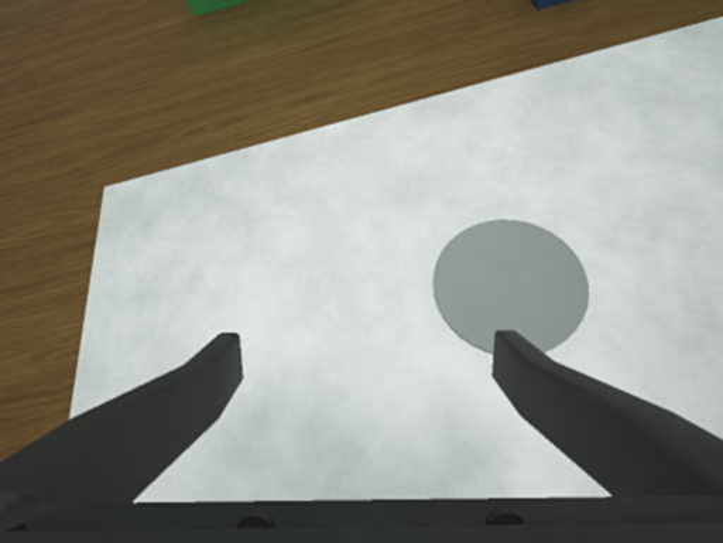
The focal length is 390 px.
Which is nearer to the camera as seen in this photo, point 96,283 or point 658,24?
point 96,283

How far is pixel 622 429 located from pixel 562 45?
4.637ft

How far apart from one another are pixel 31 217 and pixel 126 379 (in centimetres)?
134.9

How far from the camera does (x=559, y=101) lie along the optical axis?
0.317m

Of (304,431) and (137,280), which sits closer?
(304,431)

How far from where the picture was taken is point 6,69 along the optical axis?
166.6 centimetres

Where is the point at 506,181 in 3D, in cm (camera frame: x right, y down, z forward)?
(11.0, -6.8, 29.3)

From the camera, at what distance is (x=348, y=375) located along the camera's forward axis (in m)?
0.252

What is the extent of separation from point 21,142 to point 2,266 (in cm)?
54.9

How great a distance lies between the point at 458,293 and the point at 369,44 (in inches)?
52.26

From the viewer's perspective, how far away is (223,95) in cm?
134.2

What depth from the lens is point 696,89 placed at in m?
0.298

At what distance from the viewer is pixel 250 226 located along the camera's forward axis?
1.040ft

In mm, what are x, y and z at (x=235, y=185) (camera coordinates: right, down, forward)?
(-111, -75, 339)

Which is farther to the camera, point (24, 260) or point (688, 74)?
point (24, 260)

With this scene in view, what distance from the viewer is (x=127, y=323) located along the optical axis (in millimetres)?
298

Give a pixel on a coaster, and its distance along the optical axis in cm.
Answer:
[510,284], 25.5 cm

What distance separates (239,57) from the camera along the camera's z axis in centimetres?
141.9
